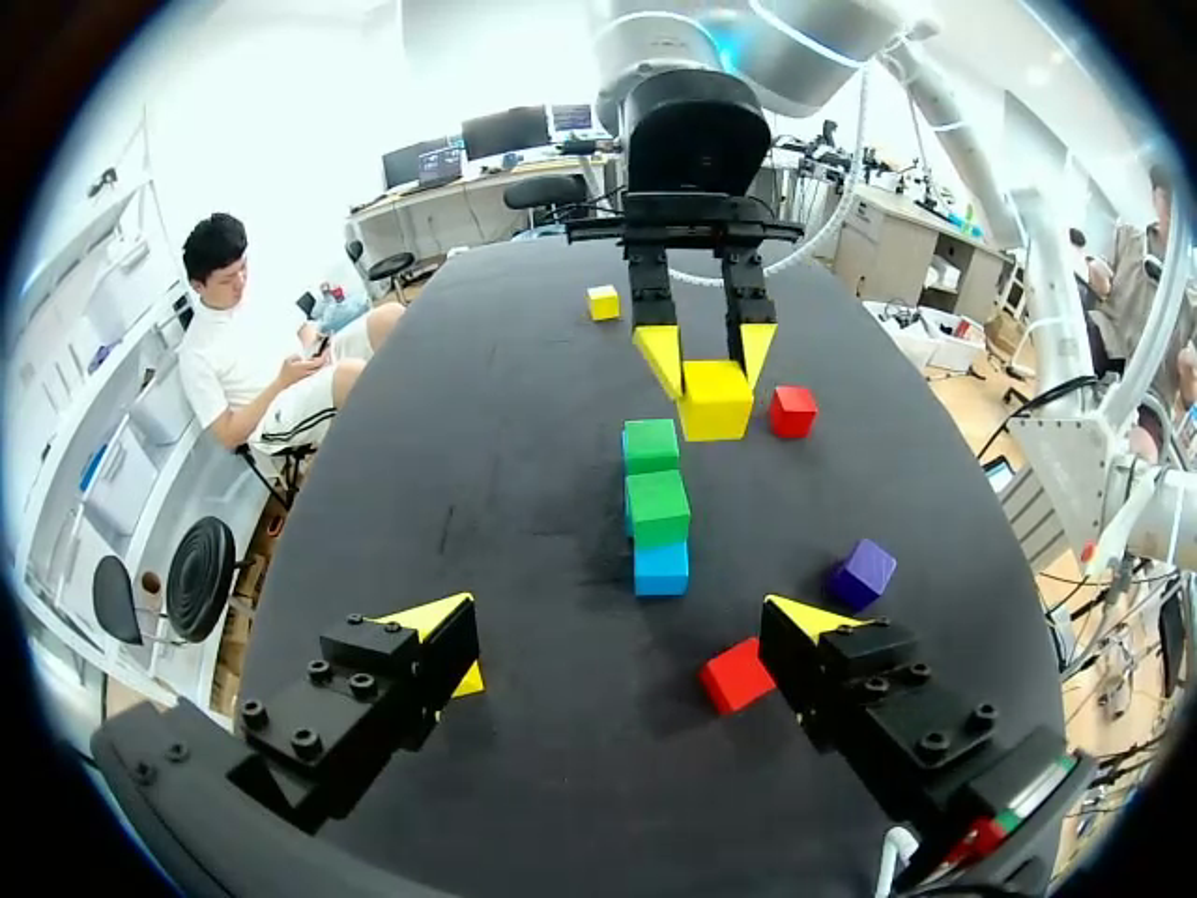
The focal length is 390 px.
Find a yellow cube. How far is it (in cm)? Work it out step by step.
Location: (717, 401)
Edge pixels: (715, 362), (715, 440)
Span in pixels = 440 − 362 = 78 px
True span ≈ 3.9 cm
Depth = focal length × true span ÷ span in pixels = 390 × 3.9 ÷ 78 = 19.5 cm
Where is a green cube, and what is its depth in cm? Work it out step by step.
Location: (659, 509)
Edge pixels: (654, 472), (663, 544)
Span in pixels = √((663 − 654)² + (544 − 472)²) = 73 px
True span ≈ 4.0 cm
Depth = focal length × true span ÷ span in pixels = 390 × 4.0 ÷ 73 = 21.4 cm
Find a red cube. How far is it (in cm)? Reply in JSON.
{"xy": [792, 410], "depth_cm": 28.8}
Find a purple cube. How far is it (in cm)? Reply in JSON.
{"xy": [857, 580], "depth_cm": 19.6}
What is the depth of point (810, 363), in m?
0.375
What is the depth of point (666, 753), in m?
0.167
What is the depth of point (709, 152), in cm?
14.2
